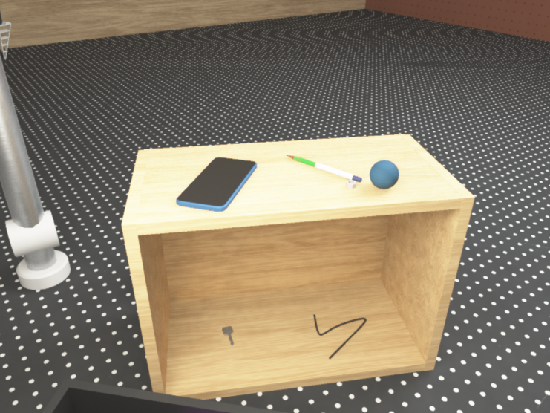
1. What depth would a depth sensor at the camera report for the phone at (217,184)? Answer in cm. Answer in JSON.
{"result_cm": 65.0}
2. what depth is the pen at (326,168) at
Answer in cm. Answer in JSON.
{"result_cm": 69.9}
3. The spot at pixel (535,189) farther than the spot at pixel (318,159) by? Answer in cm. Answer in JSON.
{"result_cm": 61.4}
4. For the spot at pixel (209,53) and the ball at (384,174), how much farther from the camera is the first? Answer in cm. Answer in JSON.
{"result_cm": 214.3}
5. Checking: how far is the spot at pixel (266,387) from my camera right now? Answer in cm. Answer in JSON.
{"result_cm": 76.2}
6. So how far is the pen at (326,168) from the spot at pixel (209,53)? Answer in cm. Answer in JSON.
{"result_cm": 227.9}
